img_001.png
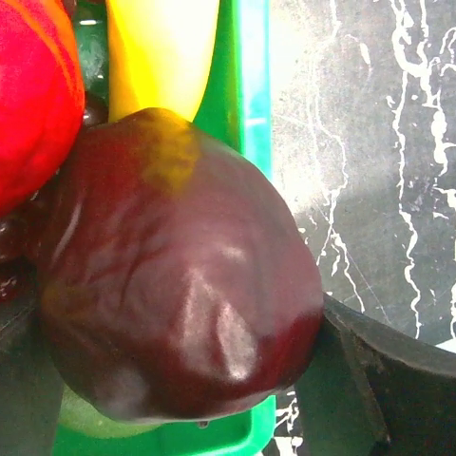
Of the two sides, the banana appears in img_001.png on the left.
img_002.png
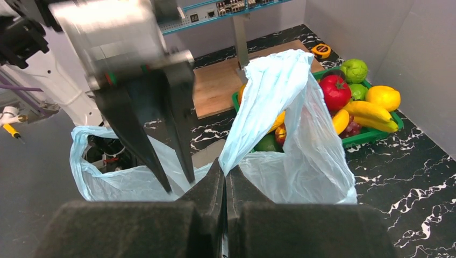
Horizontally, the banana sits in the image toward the right.
